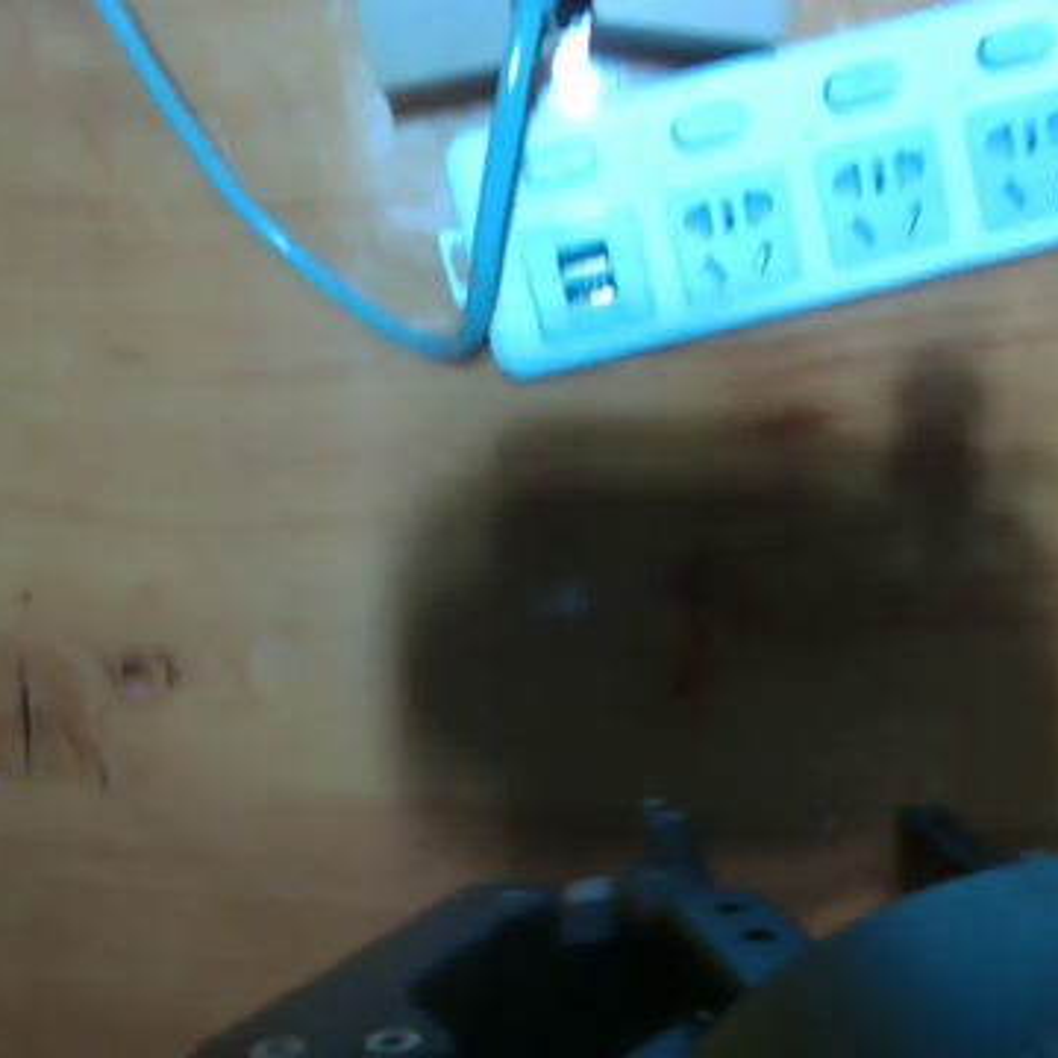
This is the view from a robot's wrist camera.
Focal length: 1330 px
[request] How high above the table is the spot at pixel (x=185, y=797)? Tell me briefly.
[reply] Measured up from the table, the spot at pixel (x=185, y=797) is at 0.0 centimetres.
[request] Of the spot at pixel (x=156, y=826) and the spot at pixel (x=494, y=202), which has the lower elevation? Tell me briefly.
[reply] The one that's lower is the spot at pixel (x=156, y=826).
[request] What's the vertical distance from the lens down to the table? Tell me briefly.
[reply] The camera is 40.7 centimetres above the table.
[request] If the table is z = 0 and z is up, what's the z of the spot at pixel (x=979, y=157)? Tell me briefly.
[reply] Relative to the table, the height of the spot at pixel (x=979, y=157) is 3.0 centimetres.
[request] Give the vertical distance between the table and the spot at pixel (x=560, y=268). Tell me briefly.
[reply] Measured up from the table, the spot at pixel (x=560, y=268) is at 2.8 centimetres.
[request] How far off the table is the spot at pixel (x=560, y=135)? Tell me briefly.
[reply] Relative to the table, the height of the spot at pixel (x=560, y=135) is 2.7 centimetres.
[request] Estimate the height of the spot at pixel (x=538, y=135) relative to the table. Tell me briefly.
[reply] Measured up from the table, the spot at pixel (x=538, y=135) is at 2.7 centimetres.
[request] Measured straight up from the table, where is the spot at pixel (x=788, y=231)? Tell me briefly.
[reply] Relative to the table, the height of the spot at pixel (x=788, y=231) is 2.8 centimetres.
